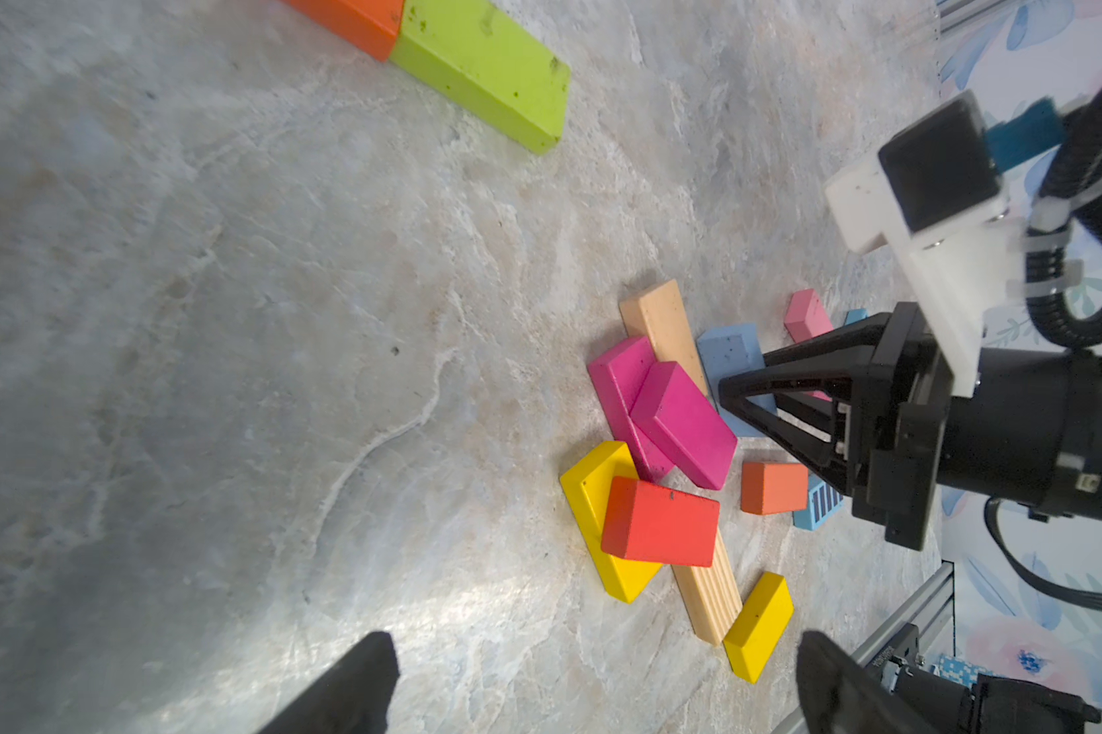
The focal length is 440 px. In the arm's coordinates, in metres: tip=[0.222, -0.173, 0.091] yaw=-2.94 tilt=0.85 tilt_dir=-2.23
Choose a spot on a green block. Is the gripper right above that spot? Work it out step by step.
Green block: at (464, 49)
Going straight down, the gripper lands at: (448, 558)
Gap right in the image ≈ -0.005 m, after correcting for the viewing angle (in raw pixels, the point is right of the landing spot)
Gap up in the image ≈ 0.160 m
Image right, in the arm's axes = (cos(yaw), sin(yaw)) = (cos(-2.94), sin(-2.94)) = (-0.980, -0.200)
Image up, in the arm's axes = (-sin(yaw), cos(yaw)) = (0.200, -0.980)
Move = gap right × image right + gap up × image up = -0.005 × (-0.980, -0.200) + 0.160 × (0.200, -0.980) = (0.037, -0.156) m
Target = tip + move = (0.222, -0.173) + (0.037, -0.156) = (0.259, -0.329) m
Length of the move = √(0.037² + (-0.156)²) = 0.160 m
Lined up (within 0.02 m)? 0.160 ≥ 0.02, so no
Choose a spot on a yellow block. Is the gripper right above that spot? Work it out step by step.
Yellow block: at (763, 619)
Going straight down, the gripper lands at: (448, 558)
Gap right in the image ≈ 0.191 m
Gap up in the image ≈ -0.069 m
Image right, in the arm's axes = (cos(yaw), sin(yaw)) = (cos(-2.94), sin(-2.94)) = (-0.980, -0.200)
Image up, in the arm's axes = (-sin(yaw), cos(yaw)) = (0.200, -0.980)
Move = gap right × image right + gap up × image up = 0.191 × (-0.980, -0.200) + (-0.069) × (0.200, -0.980) = (-0.201, 0.029) m
Target = tip + move = (0.222, -0.173) + (-0.201, 0.029) = (0.021, -0.144) m
Length of the move = √((-0.201)² + 0.029²) = 0.203 m
Lined up (within 0.02 m)? 0.203 ≥ 0.02, so no
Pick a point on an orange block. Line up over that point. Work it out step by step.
Orange block: at (772, 487)
Going straight down, the gripper lands at: (448, 558)
Gap right in the image ≈ 0.199 m
Gap up in the image ≈ 0.005 m
Image right, in the arm's axes = (cos(yaw), sin(yaw)) = (cos(-2.94), sin(-2.94)) = (-0.980, -0.200)
Image up, in the arm's axes = (-sin(yaw), cos(yaw)) = (0.200, -0.980)
Move = gap right × image right + gap up × image up = 0.199 × (-0.980, -0.200) + 0.005 × (0.200, -0.980) = (-0.194, -0.045) m
Target = tip + move = (0.222, -0.173) + (-0.194, -0.045) = (0.028, -0.218) m
Length of the move = √((-0.194)² + (-0.045)²) = 0.199 m
Lined up before moving (within 0.02 m)? 0.199 ≥ 0.02, so no
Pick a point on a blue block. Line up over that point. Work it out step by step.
Blue block: at (728, 346)
Going straight down, the gripper lands at: (448, 558)
Gap right in the image ≈ 0.146 m
Gap up in the image ≈ 0.082 m
Image right, in the arm's axes = (cos(yaw), sin(yaw)) = (cos(-2.94), sin(-2.94)) = (-0.980, -0.200)
Image up, in the arm's axes = (-sin(yaw), cos(yaw)) = (0.200, -0.980)
Move = gap right × image right + gap up × image up = 0.146 × (-0.980, -0.200) + 0.082 × (0.200, -0.980) = (-0.127, -0.110) m
Target = tip + move = (0.222, -0.173) + (-0.127, -0.110) = (0.095, -0.283) m
Length of the move = √((-0.127)² + (-0.110)²) = 0.168 m
Lined up before moving (within 0.02 m)? 0.168 ≥ 0.02, so no
